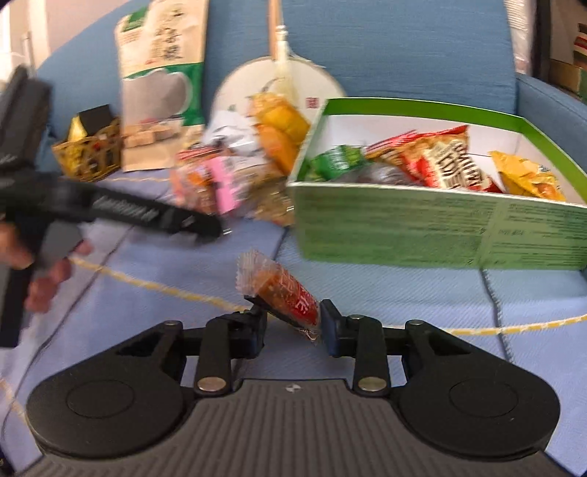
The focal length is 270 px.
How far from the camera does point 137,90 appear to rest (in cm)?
30.0

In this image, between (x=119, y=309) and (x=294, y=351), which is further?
(x=119, y=309)

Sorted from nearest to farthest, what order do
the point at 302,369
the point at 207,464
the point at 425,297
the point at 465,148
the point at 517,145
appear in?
the point at 207,464 → the point at 302,369 → the point at 425,297 → the point at 465,148 → the point at 517,145

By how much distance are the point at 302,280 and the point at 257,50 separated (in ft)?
1.05

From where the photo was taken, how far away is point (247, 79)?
325mm

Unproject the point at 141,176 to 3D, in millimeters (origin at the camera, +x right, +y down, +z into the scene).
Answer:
(-220, -91, 336)

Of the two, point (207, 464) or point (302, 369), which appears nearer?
point (207, 464)

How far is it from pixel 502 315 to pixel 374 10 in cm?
38.4

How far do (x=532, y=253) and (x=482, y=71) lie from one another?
0.915 feet

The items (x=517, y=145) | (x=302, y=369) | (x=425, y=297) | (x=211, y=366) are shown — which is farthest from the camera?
(x=517, y=145)

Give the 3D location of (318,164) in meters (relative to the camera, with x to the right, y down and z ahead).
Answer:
(0.018, -0.063, 0.220)

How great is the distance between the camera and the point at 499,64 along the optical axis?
25.0 cm

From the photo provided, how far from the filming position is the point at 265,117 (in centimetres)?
28.9

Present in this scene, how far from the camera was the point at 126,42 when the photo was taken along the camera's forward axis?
0.934 feet

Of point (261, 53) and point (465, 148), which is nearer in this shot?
point (465, 148)

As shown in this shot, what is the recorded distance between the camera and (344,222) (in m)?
0.18

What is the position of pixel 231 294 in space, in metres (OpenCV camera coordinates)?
(-0.043, 0.035, 0.176)

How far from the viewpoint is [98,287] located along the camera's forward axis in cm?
18.0

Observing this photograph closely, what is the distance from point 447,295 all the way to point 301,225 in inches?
4.34

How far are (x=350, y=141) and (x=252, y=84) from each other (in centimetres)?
15.5

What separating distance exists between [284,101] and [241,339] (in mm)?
278

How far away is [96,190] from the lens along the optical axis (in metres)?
0.10

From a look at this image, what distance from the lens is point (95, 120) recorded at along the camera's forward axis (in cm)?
31.9
